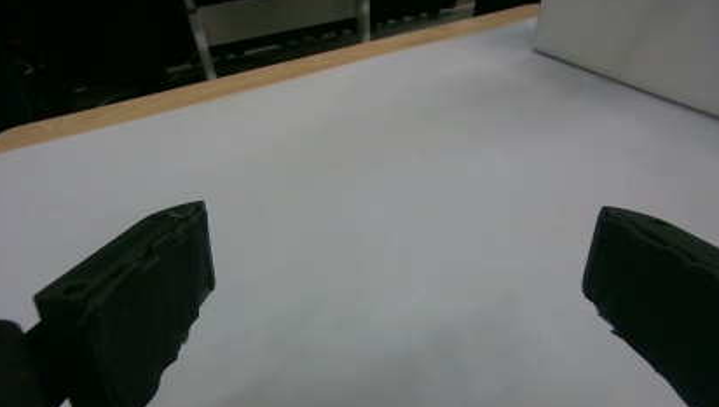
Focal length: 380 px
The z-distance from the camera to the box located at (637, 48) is 34.9 centimetres.
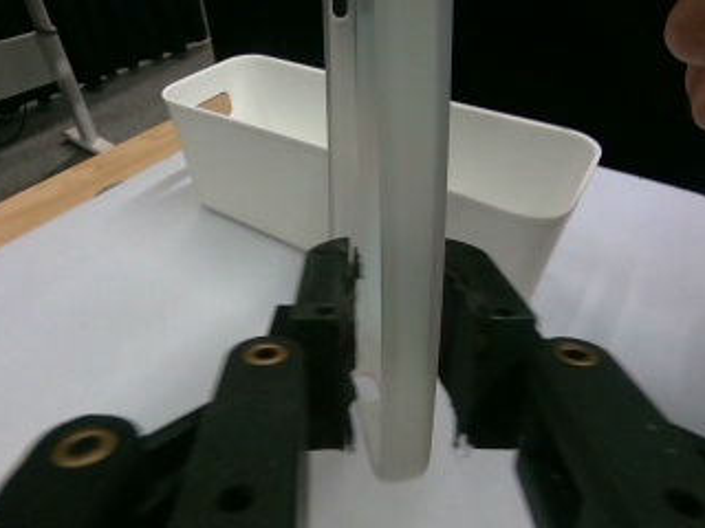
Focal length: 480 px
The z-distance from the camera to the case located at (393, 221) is 6.6 centimetres.
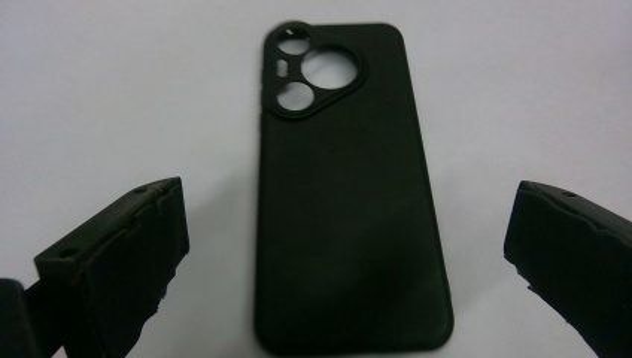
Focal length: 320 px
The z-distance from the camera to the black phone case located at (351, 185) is 14.1 centimetres.
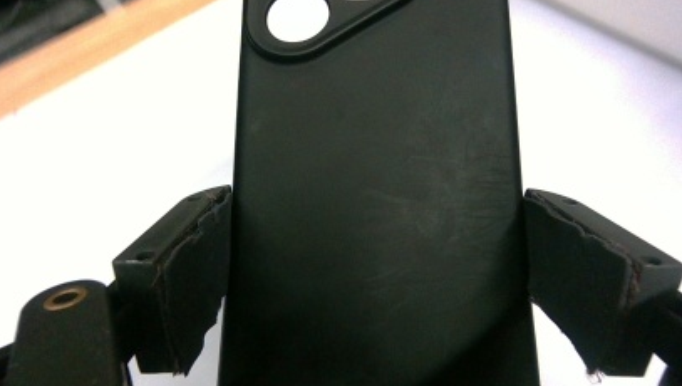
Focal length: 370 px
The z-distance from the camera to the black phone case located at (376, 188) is 8.3 centimetres.
